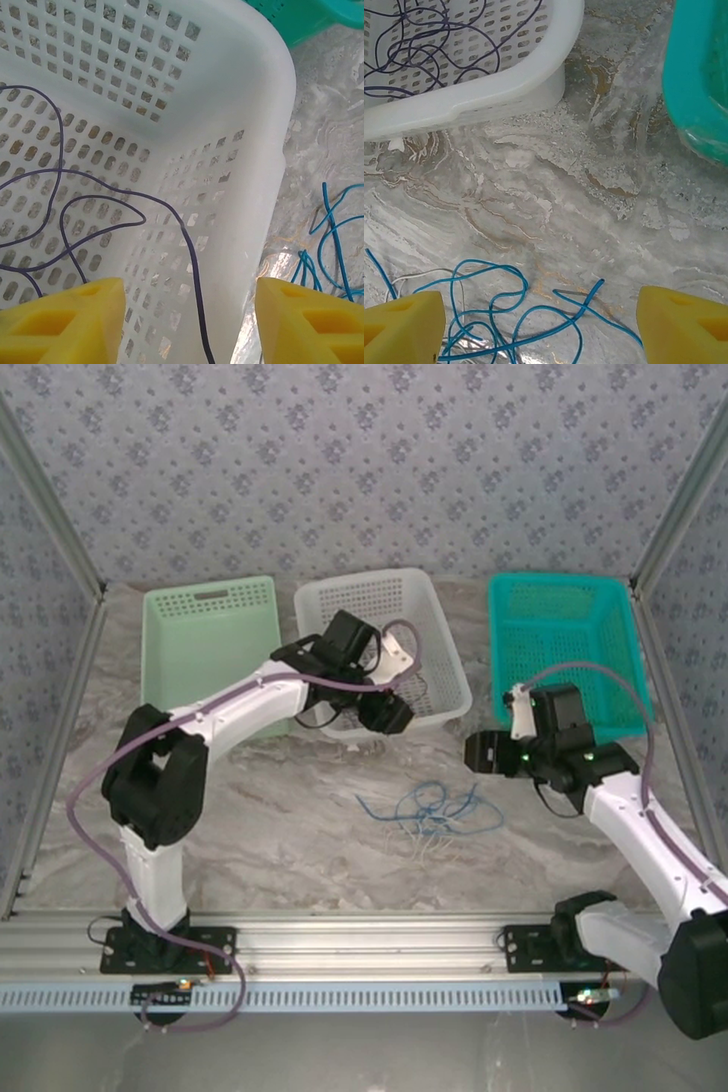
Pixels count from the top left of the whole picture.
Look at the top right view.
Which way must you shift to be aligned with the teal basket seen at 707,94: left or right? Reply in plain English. Pretty sure it's right.
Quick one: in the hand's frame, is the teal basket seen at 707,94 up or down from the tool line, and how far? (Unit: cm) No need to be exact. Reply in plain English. 6 cm up.
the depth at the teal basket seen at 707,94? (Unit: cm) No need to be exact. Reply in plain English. 10 cm or so.
